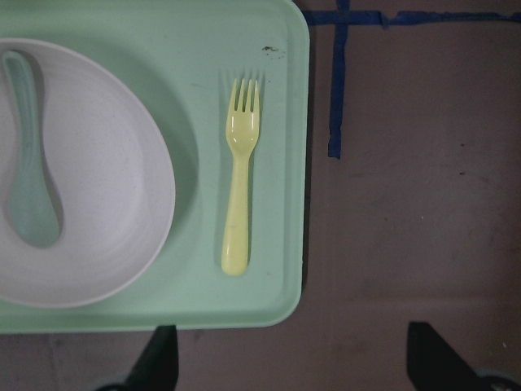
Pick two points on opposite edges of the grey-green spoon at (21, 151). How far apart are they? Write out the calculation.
Actual size ≈ 14.9 cm
Opposite edges: (5, 52), (38, 246)
Apparent size = √((38 − 5)² + (246 − 52)²) = 197 px
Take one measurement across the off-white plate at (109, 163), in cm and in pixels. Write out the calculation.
Actual size ≈ 19.2 cm
Opposite edges: (87, 59), (87, 303)
Apparent size = 303 − 59 = 244 px
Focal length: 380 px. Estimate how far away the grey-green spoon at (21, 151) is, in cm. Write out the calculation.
Depth = focal length × actual size ÷ apparent size = 380 × 14.9 ÷ 197 = 28.7 cm
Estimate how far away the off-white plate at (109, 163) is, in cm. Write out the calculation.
Depth = focal length × actual size ÷ apparent size = 380 × 19.2 ÷ 244 = 29.9 cm
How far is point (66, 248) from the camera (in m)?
0.311
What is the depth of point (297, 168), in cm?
30.1
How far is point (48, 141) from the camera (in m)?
0.285
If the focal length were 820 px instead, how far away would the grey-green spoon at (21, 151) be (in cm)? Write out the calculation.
Depth = focal length × actual size ÷ apparent size = 820 × 14.9 ÷ 197 = 62.0 cm
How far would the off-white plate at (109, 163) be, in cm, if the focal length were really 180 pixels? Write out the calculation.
Depth = focal length × actual size ÷ apparent size = 180 × 19.2 ÷ 244 = 14.2 cm
